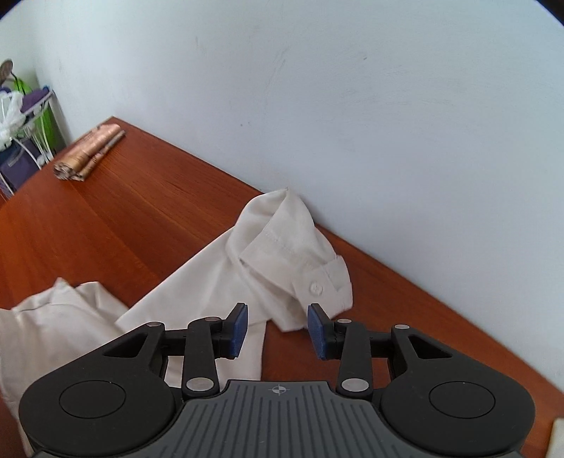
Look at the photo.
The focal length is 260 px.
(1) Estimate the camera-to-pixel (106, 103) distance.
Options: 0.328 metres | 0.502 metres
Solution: 0.502 metres
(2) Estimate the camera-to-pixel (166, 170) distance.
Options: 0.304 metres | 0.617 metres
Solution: 0.304 metres
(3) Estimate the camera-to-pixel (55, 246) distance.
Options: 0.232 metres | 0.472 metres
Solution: 0.232 metres
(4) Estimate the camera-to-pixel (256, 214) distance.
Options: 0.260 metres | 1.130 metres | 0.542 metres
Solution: 0.260 metres
